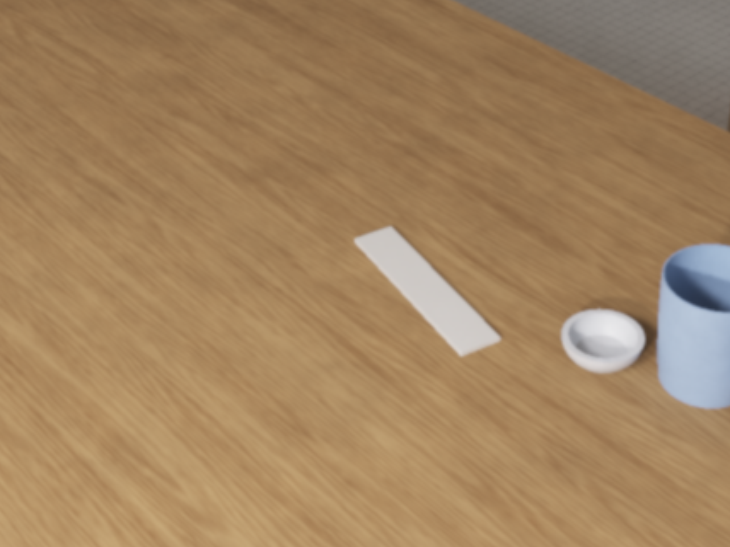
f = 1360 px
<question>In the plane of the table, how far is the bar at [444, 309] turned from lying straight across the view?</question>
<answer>62 deg.</answer>
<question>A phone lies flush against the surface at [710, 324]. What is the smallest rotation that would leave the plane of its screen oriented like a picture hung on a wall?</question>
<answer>1 deg.</answer>
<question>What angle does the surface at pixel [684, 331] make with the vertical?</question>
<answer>2 deg.</answer>
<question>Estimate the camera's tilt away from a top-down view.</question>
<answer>53 deg.</answer>
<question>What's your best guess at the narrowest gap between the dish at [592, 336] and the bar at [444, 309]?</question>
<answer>0.046 metres.</answer>
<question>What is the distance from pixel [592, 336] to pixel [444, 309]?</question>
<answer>0.113 metres.</answer>
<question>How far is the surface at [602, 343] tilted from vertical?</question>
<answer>89 deg.</answer>
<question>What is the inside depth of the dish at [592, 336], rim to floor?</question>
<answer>0.015 metres.</answer>
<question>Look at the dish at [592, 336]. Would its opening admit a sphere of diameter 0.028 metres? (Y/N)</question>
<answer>Y.</answer>
